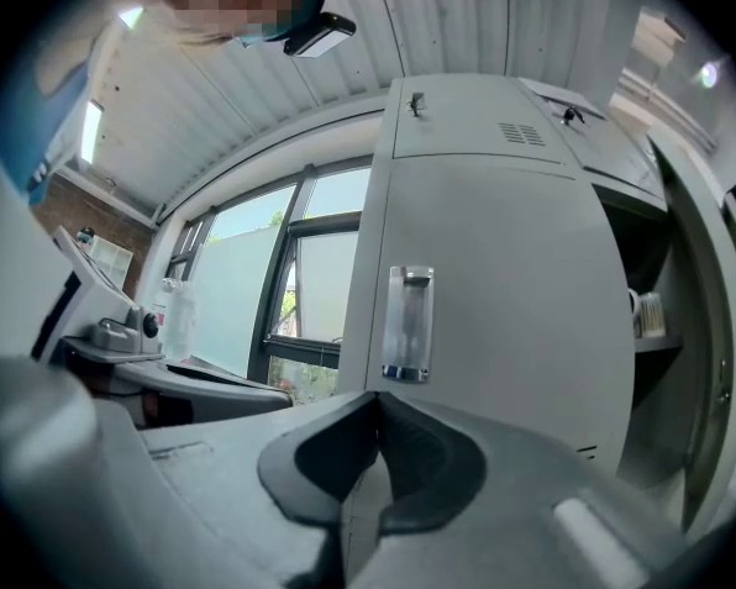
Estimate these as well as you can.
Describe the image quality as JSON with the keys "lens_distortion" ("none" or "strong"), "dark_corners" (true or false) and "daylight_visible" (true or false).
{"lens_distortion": "strong", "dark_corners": true, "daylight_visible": true}
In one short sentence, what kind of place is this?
It is an indoor room with grey cabinets, large windows and a ribbed white ceiling.
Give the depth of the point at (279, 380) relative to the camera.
126.0cm
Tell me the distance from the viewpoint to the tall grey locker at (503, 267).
15.2cm
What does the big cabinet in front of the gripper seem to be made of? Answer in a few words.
Painted grey metal
